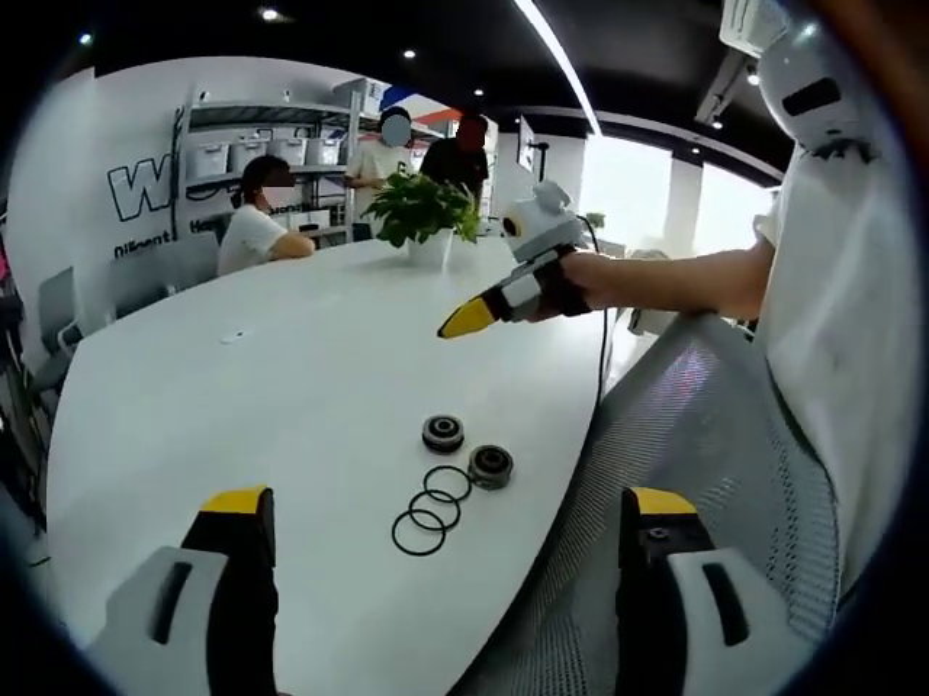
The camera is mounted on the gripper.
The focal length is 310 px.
Q1. Planning a pinch grasp: is the wheel seen at [444, 434] narrower than the 2cm finger gap? Format: JSON
A1. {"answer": false}

Q2. From this vantage point, how far off is the potted plant seen at [420, 216] in centimetres? Format: JSON
A2. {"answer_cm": 86.3}

Q3. Please report the distance between the lens and the wheel seen at [444, 434]. [centimetres] Format: JSON
A3. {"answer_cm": 29.8}

